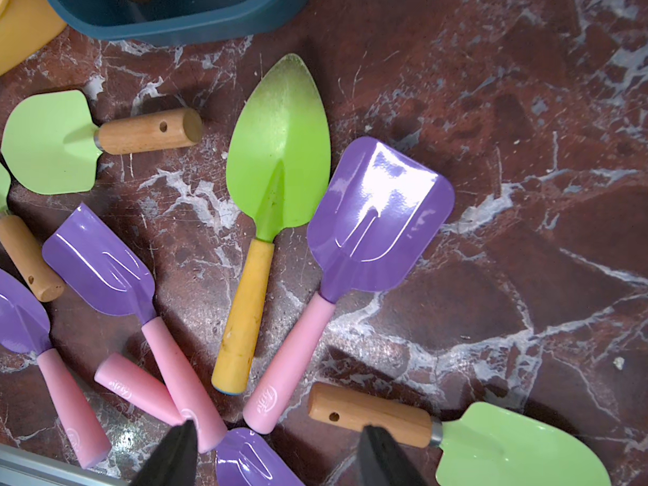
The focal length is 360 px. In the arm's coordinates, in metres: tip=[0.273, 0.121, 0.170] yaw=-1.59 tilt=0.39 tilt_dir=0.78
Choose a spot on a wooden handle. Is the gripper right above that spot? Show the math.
Wooden handle: at (342, 407)
Spot straight below the gripper: (344, 271)
Error right in the picture ≈ 0.006 m
Error up in the picture ≈ -0.080 m
Picture right, in the arm's axes = (cos(yaw), sin(yaw)) = (cos(-1.59), sin(-1.59)) = (-0.019, -1.000)
Picture up, in the arm's axes = (-sin(yaw), cos(yaw)) = (1.000, -0.019)
Move = error right · picture right + error up · picture up = 0.006 · (-0.019, -1.000) + (-0.080) · (1.000, -0.019) = (-0.080, -0.004) m
New position = tip + move = (0.273, 0.121) + (-0.080, -0.004) = (0.193, 0.117) m
Distance to move = √((-0.080)² + (-0.004)²) = 0.080 m
Lined up (within 0.02 m)? 0.080 ≥ 0.02, so no
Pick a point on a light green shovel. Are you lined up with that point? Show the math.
Light green shovel: at (516, 465)
Spot straight below the gripper: (344, 271)
Error right in the picture ≈ 0.118 m
Error up in the picture ≈ -0.115 m
Picture right, in the arm's axes = (cos(yaw), sin(yaw)) = (cos(-1.59), sin(-1.59)) = (-0.019, -1.000)
Picture up, in the arm's axes = (-sin(yaw), cos(yaw)) = (1.000, -0.019)
Move = error right · picture right + error up · picture up = 0.118 · (-0.019, -1.000) + (-0.115) · (1.000, -0.019) = (-0.117, -0.116) m
New position = tip + move = (0.273, 0.121) + (-0.117, -0.116) = (0.156, 0.005) m
Distance to move = √((-0.117)² + (-0.116)²) = 0.165 m
Lined up (within 0.02 m)? 0.165 ≥ 0.02, so no
